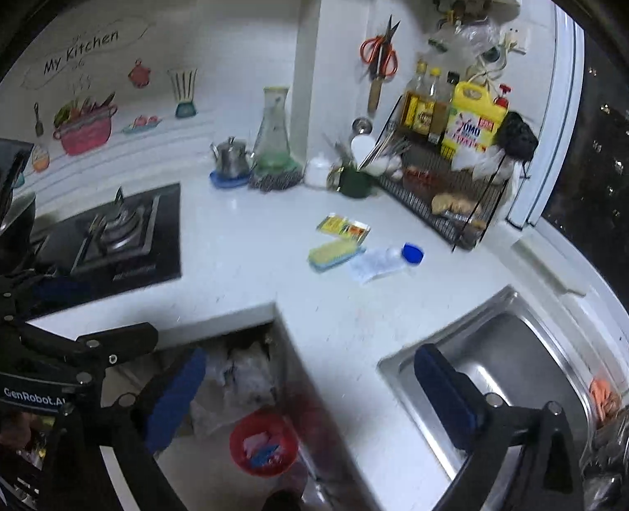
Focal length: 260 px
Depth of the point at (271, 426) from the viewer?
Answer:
28.9in
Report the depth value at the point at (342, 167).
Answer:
24.3in
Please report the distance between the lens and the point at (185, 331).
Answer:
12.5in
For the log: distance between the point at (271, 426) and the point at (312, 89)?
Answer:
41.9in
